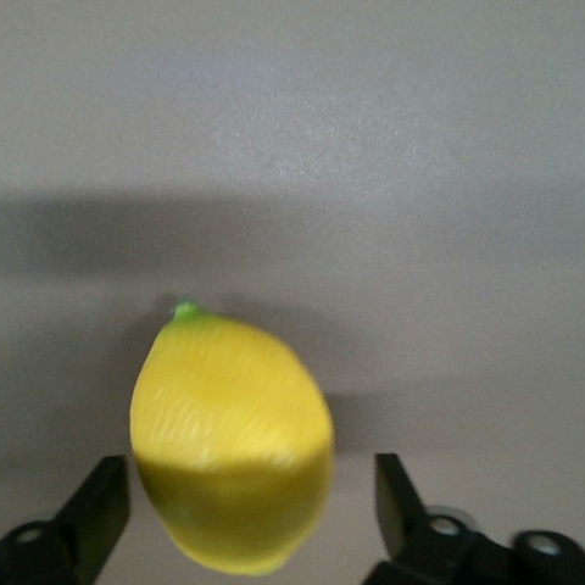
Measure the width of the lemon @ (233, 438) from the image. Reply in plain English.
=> The estimated width of the lemon @ (233, 438) is 0.063 m.
